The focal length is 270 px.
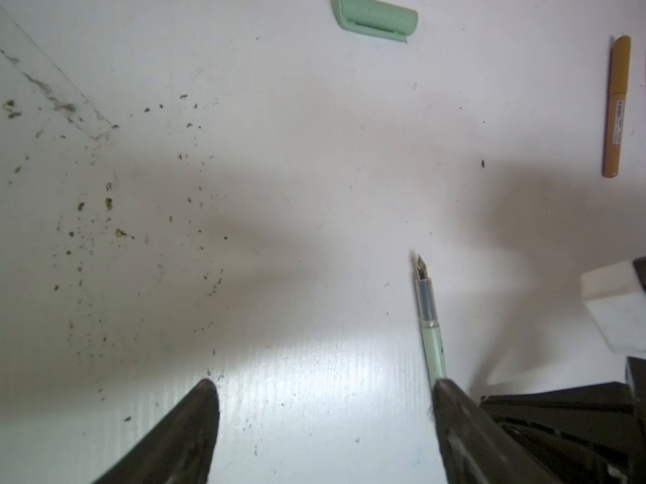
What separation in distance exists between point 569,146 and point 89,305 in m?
0.38

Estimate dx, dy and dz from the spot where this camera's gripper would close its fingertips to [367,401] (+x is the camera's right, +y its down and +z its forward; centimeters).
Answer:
(2.7, 4.4, 7.6)

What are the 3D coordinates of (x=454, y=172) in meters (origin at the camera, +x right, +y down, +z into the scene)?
(0.098, -0.048, 0.199)

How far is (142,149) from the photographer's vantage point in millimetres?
133

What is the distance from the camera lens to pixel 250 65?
151 mm

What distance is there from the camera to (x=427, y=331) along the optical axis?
18.5 cm

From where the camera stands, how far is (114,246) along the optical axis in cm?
12.8

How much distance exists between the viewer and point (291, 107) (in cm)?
15.9

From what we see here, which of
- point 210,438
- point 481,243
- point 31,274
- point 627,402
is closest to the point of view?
point 210,438

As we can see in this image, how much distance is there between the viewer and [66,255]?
0.12 meters

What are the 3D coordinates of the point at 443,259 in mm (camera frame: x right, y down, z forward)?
(87, 12, 193)

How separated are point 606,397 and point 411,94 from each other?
20.8cm

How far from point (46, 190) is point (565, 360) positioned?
0.38m

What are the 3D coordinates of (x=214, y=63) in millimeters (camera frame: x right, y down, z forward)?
(-57, -89, 145)

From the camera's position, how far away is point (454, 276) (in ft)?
0.65

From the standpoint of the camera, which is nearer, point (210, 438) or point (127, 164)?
point (210, 438)

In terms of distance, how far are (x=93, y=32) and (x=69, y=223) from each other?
0.276 ft

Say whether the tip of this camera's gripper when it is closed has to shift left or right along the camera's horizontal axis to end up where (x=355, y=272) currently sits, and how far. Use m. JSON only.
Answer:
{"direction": "right", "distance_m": 0.020}

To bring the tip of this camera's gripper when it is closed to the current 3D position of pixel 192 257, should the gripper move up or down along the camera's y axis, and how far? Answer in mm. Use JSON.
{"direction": "up", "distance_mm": 43}

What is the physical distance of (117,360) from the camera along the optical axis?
128 millimetres

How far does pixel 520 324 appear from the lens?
0.719 feet

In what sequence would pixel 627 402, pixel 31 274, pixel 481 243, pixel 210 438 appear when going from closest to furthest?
pixel 210 438, pixel 31 274, pixel 627 402, pixel 481 243

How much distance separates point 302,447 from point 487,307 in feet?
0.53

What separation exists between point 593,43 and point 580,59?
32mm

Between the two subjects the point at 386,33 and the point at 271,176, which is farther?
the point at 386,33

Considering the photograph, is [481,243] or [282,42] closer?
[282,42]

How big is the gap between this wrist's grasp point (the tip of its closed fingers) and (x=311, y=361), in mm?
67
